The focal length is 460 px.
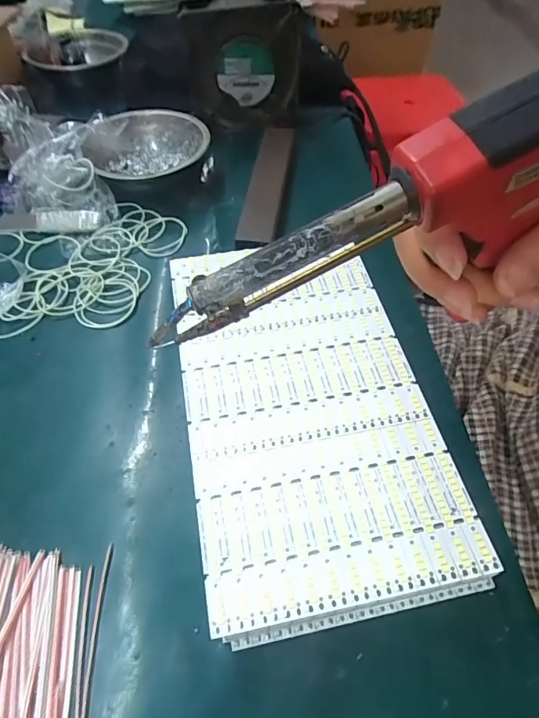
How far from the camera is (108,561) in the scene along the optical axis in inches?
10.09

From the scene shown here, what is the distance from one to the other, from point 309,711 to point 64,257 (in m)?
0.374

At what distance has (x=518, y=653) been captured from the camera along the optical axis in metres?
0.230

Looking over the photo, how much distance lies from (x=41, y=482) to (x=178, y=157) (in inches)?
13.74

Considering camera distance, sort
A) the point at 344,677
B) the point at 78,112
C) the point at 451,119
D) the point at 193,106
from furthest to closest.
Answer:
the point at 78,112
the point at 193,106
the point at 344,677
the point at 451,119

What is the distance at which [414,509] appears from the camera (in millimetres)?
240

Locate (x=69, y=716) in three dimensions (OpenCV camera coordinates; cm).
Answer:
(-9.3, 16.7, 21.3)

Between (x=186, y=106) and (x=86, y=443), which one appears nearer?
(x=86, y=443)

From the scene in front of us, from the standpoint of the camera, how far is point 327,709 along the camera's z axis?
0.217 m

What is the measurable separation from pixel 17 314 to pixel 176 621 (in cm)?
26.1

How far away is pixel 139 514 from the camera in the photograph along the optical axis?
0.270 meters

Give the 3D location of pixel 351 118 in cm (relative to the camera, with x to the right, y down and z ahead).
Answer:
(10.0, -29.3, 55.5)

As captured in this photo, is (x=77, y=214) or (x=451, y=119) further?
(x=77, y=214)

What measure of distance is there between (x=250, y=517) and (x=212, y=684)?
0.079m

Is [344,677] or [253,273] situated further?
[344,677]

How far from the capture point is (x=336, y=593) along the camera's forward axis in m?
0.216

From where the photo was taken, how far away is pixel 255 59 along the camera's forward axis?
1.540ft

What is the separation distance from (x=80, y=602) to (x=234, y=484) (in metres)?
0.103

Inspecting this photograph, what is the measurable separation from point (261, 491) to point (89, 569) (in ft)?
0.347

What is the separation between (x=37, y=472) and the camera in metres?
0.286

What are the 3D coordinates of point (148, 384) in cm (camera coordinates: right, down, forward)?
(-8.5, 1.8, 32.3)

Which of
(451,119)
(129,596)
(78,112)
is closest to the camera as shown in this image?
(451,119)

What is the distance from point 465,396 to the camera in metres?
0.387
